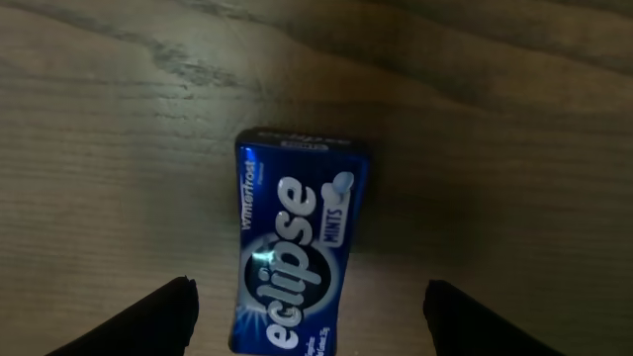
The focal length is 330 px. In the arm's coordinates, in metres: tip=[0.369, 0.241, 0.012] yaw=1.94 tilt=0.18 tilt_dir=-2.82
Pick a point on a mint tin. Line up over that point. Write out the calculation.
Mint tin: pixel (296, 246)
Going straight down, the gripper lands at: (315, 280)
Offset right in the picture ≈ -0.006 m
Offset up in the picture ≈ 0.012 m
Picture right, in the arm's axes = (cos(yaw), sin(yaw)) = (cos(1.94), sin(1.94)) = (-0.361, 0.933)
Picture up, in the arm's axes = (-sin(yaw), cos(yaw)) = (-0.933, -0.361)
Move = offset right * picture right + offset up * picture up = -0.006 * (-0.361, 0.933) + 0.012 * (-0.933, -0.361) = (-0.009, -0.010) m
Goal = tip + move = (0.369, 0.241) + (-0.009, -0.010) = (0.360, 0.231) m
Length of the move = sqrt((-0.009)^2 + (-0.010)^2) = 0.013 m
Lined up already (within 0.02 m)? 0.013 < 0.02, so yes
